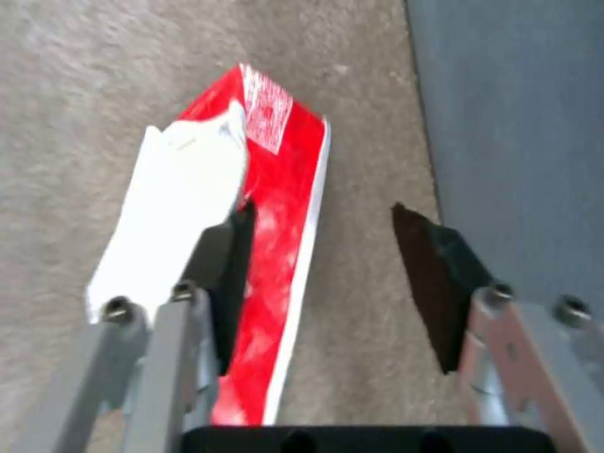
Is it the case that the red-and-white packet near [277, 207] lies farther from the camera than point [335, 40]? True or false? False
